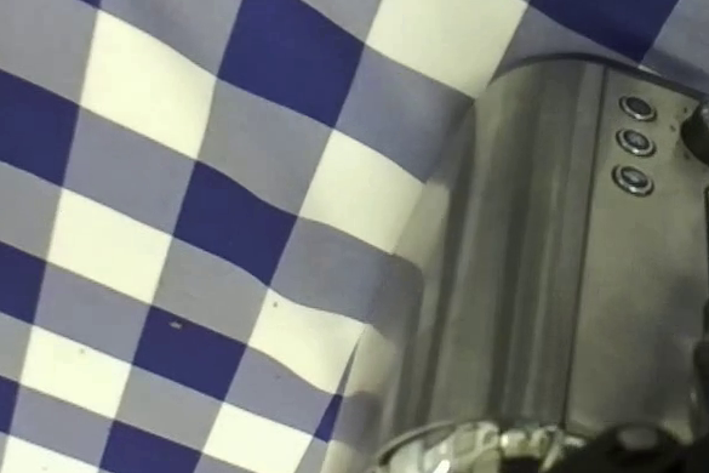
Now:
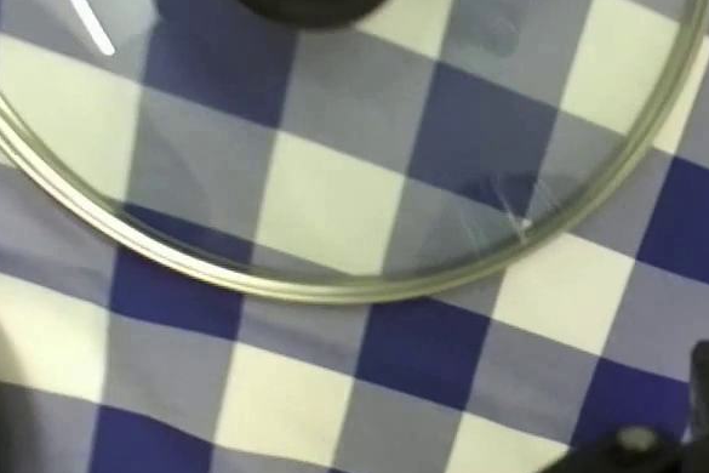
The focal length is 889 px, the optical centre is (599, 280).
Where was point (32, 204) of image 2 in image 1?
out of view
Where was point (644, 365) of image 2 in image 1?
out of view
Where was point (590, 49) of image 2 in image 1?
out of view
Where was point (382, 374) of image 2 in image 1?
out of view
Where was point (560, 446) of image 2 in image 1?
[520, 6]
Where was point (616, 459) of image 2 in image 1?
on the gripper
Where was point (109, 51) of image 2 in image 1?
out of view
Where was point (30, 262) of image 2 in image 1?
out of view
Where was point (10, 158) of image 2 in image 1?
out of view
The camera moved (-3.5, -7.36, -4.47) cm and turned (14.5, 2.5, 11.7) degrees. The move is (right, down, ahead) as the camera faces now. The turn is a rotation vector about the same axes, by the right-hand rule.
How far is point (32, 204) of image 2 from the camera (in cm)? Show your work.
In image 1: out of view, so can't triangulate
Depth ≈ 30.6 cm
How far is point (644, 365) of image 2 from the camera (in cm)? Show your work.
In image 1: out of view, so can't triangulate
Depth ≈ 34.7 cm
